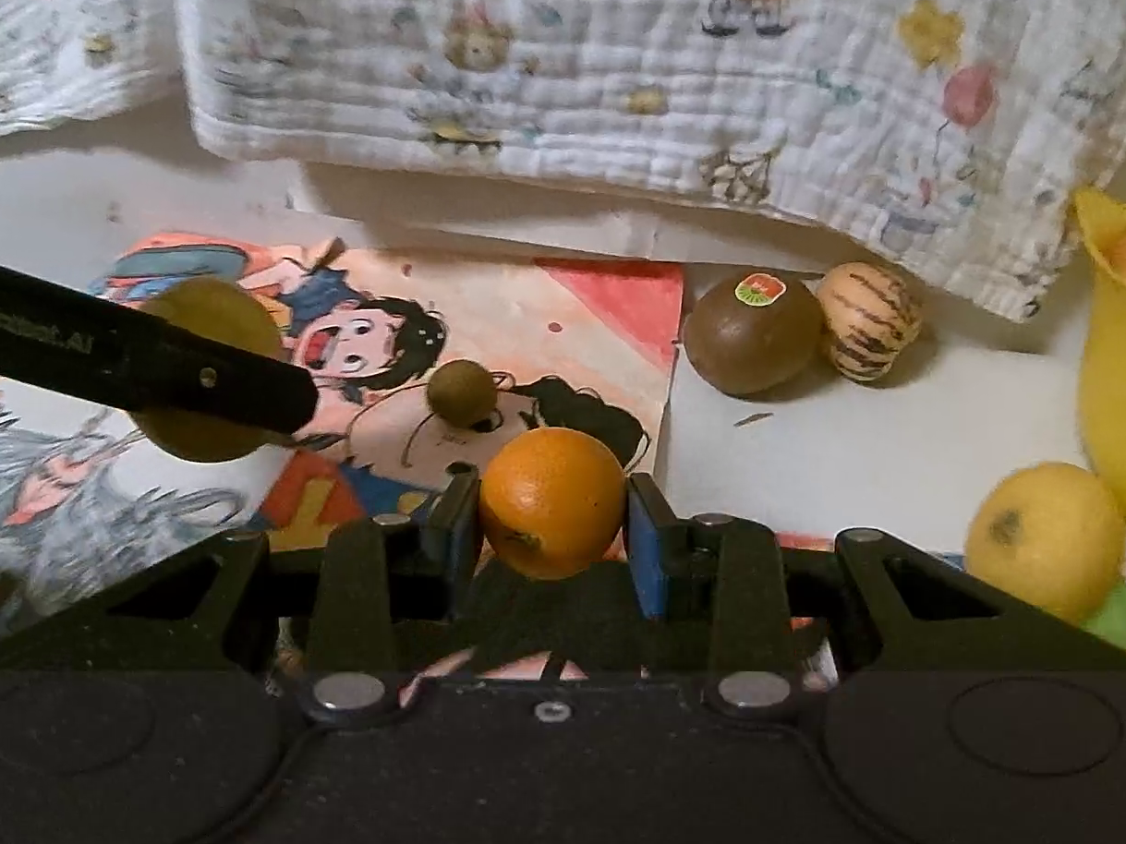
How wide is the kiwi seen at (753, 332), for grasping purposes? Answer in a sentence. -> To fit around the kiwi seen at (753, 332), the fingers should spread 2.4 inches.
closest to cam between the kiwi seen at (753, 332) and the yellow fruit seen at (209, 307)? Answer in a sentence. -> Depth-wise, of the kiwi seen at (753, 332) and the yellow fruit seen at (209, 307), the nearer is the yellow fruit.
